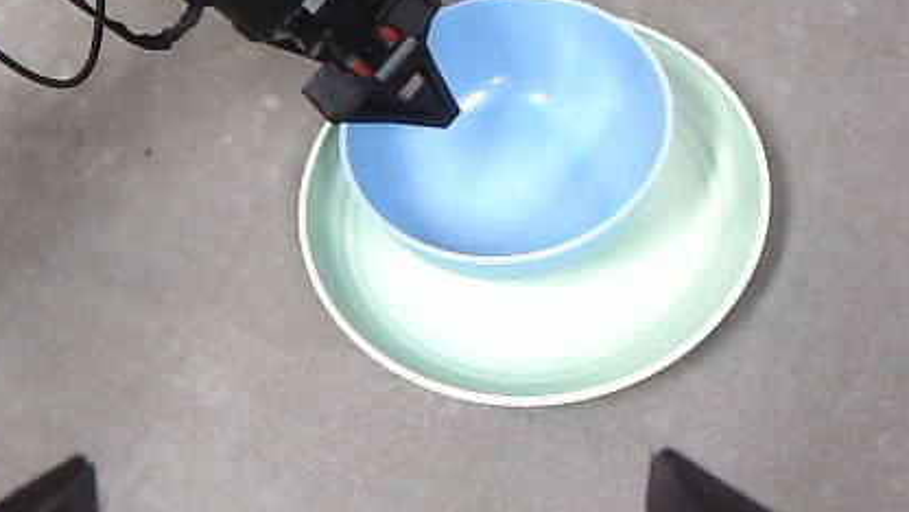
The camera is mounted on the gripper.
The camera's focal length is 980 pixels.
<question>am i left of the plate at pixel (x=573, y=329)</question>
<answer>Yes</answer>
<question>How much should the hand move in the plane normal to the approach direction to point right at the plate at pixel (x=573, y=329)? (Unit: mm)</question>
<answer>Right 85 millimetres, then down 110 millimetres</answer>
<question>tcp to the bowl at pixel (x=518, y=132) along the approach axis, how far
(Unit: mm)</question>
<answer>~354 millimetres</answer>
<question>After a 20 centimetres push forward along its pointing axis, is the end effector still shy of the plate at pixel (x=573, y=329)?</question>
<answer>Yes</answer>
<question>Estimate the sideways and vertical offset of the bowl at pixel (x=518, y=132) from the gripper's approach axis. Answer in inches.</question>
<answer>Right 2.8 inches, then down 1.8 inches</answer>
